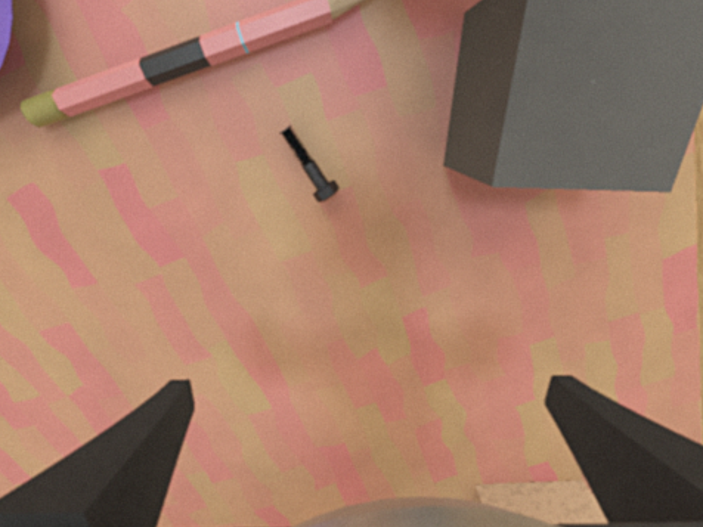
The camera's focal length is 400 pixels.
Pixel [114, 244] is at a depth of 16.9 centimeters.
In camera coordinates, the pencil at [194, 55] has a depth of 14.0 centimeters.
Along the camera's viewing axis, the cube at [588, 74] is 10.9 centimeters out.
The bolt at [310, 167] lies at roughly 15.7 centimeters from the camera.
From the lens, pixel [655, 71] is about 11.0 centimeters away.
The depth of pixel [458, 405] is 21.0 centimeters.
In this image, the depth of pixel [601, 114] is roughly 11.3 centimeters.
